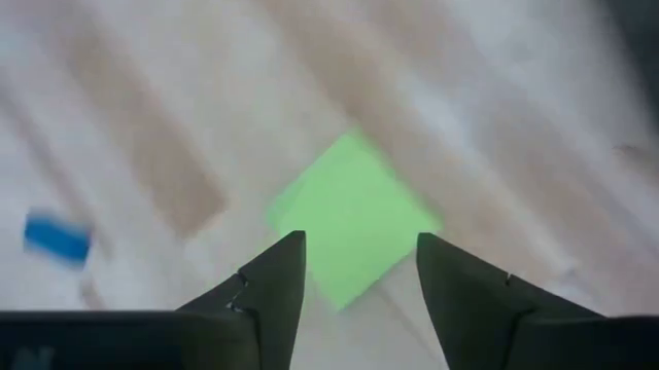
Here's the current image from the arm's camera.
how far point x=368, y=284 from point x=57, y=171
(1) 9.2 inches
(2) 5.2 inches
(1) 9.2 inches
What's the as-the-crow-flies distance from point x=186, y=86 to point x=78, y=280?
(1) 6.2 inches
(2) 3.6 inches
(1) 6.2 inches
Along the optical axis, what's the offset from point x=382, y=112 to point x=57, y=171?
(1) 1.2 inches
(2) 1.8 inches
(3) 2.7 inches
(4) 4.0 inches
(2) 1.8 inches
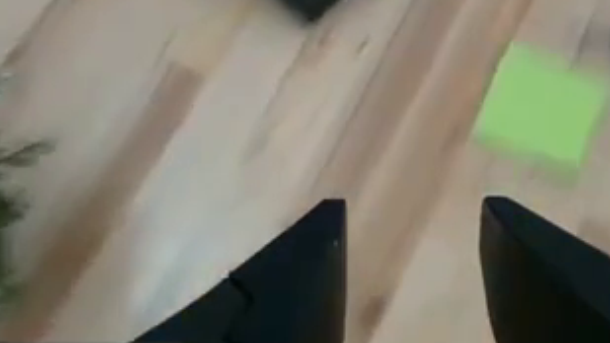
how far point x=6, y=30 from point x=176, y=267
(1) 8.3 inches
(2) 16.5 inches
(1) 8.3 inches
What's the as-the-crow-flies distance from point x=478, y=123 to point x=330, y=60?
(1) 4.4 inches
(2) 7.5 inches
(1) 4.4 inches
